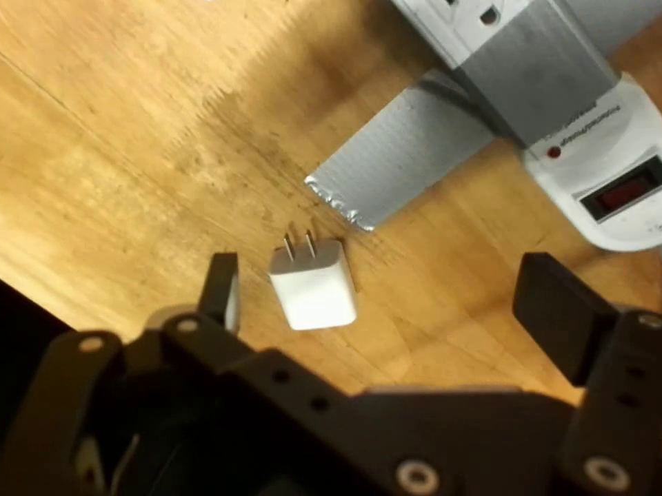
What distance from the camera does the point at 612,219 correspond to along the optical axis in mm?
234

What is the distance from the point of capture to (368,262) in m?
0.298

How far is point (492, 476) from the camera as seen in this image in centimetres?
7.8

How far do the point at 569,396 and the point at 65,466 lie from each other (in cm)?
33.9

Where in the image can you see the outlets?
(487,16)

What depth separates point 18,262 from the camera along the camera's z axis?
12.80 inches

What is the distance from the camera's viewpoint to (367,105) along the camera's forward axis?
0.246 m

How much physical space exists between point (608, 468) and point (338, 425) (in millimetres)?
37

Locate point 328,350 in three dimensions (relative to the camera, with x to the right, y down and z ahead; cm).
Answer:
(-0.2, 6.9, 34.1)

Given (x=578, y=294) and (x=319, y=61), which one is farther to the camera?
(x=319, y=61)

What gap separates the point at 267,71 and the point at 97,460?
0.203 m

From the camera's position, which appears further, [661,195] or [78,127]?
[78,127]

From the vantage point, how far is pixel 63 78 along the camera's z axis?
0.252m

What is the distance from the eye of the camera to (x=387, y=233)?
28.5 centimetres

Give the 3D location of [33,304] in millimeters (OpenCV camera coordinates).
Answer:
(-217, 41, 354)

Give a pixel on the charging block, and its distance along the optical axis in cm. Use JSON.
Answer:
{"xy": [315, 295], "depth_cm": 28.0}

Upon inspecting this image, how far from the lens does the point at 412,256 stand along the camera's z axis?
0.292 metres

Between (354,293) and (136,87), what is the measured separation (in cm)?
16.8

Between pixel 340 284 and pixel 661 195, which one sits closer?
pixel 661 195
